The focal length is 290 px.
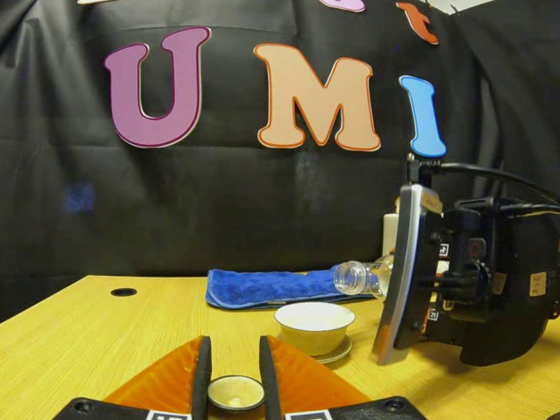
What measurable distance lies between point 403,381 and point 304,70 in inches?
27.32

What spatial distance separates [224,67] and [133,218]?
0.452m

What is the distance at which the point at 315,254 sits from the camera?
0.682 metres

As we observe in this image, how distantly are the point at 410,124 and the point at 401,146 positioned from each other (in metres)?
0.092

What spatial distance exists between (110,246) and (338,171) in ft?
1.890

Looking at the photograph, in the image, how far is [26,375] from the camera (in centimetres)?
13.5

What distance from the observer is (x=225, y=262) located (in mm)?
639

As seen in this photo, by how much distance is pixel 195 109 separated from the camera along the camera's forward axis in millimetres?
501

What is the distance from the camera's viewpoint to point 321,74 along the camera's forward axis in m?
0.637

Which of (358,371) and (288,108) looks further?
(288,108)

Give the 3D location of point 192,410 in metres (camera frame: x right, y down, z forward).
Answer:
(-0.026, 0.077, 0.070)

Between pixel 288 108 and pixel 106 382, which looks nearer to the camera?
pixel 106 382

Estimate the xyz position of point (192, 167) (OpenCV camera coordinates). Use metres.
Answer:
(-0.187, -0.105, 0.590)

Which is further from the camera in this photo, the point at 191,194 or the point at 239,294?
the point at 191,194

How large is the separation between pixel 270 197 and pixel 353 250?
26.4 cm

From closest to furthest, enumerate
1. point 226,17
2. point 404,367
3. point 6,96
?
point 404,367 < point 6,96 < point 226,17

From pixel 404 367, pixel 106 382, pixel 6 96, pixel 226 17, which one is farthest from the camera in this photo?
pixel 226 17

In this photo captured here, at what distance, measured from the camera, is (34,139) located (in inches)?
18.11

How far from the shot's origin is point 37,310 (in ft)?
0.966

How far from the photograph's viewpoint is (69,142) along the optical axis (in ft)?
1.692

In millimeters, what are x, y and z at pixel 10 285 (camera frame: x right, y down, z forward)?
(-600, 197, 405)

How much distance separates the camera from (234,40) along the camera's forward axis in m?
0.579

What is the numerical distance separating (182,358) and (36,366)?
0.696 ft
